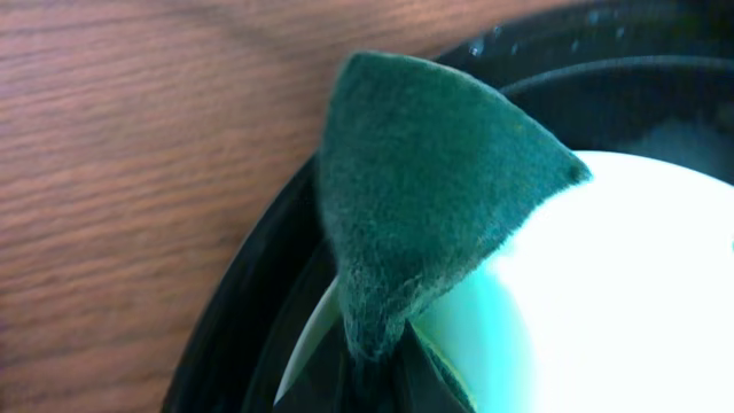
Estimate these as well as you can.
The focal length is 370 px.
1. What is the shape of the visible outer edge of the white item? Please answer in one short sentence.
Its visible outer edge is curved.
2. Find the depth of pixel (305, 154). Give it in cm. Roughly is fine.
14
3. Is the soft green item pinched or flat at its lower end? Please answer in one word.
Pinched
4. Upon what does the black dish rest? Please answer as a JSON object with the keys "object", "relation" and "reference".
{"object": "black dish", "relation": "on", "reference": "brown wood-grain surface"}
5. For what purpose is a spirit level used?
Checking whether a surface is level
